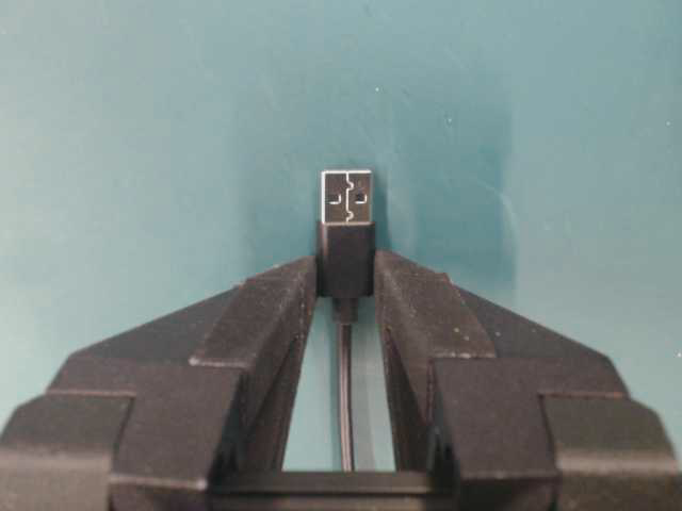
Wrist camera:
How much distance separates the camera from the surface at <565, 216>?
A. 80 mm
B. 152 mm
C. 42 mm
B
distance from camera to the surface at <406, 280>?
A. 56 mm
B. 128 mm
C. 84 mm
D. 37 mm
B
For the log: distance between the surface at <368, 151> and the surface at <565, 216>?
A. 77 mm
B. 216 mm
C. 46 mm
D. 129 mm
C
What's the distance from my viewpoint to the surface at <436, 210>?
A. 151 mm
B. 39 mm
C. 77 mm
A
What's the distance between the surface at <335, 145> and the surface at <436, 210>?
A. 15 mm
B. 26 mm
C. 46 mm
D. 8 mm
B
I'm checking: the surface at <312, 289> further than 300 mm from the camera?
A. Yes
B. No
B
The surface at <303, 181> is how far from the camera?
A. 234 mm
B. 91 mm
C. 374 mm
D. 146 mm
D
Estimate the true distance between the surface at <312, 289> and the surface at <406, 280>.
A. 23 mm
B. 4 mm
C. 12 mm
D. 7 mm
A
